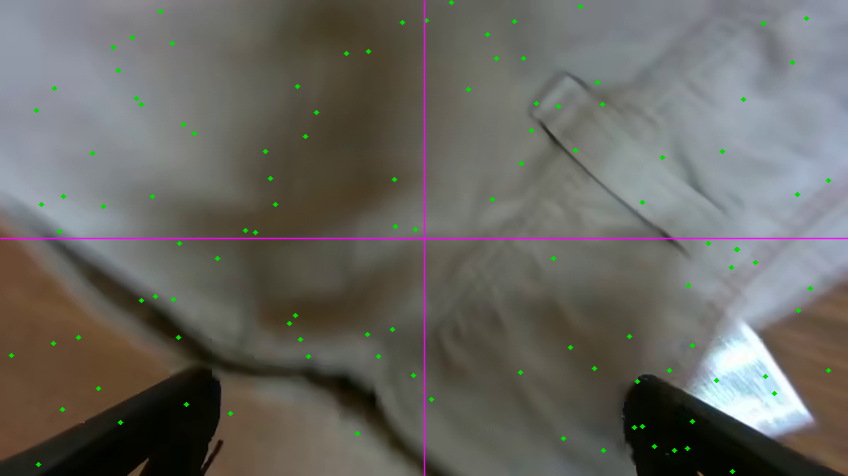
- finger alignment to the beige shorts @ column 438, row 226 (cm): 1 to the right, 1 up
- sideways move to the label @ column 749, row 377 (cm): 11 to the right
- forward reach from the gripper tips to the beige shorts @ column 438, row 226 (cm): 7
